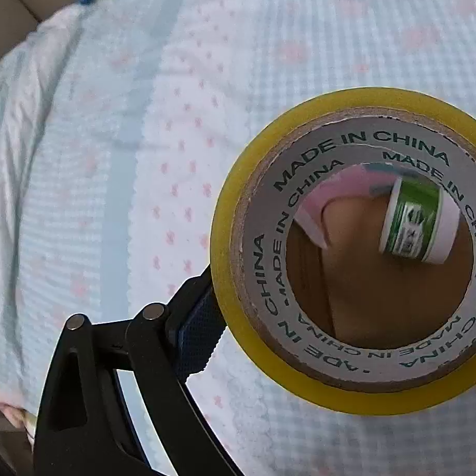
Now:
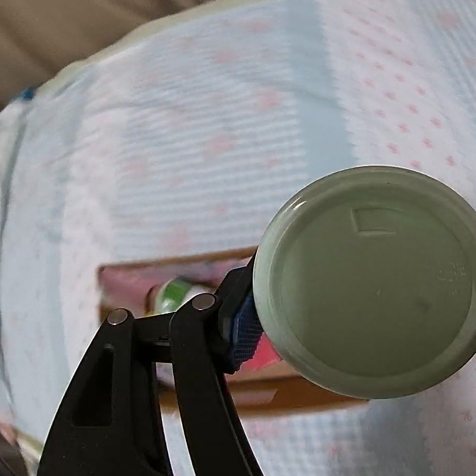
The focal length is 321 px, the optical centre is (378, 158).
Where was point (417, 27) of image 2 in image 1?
out of view
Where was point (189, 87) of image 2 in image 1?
out of view
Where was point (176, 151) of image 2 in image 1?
[354, 38]
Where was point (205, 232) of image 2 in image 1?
hidden
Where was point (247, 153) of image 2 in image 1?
[457, 49]
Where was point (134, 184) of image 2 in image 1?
[288, 70]
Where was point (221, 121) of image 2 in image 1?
[414, 14]
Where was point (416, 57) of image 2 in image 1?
out of view
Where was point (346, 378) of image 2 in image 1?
moved
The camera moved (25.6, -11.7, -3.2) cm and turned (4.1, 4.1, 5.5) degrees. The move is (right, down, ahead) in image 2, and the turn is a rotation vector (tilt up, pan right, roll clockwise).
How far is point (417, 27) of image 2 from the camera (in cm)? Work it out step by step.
Same point in image 1: out of view, so can't triangulate
Depth by eye ≈ 55.4 cm
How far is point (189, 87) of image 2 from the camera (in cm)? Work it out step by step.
Same point in image 1: out of view, so can't triangulate
Depth by eye ≈ 50.7 cm
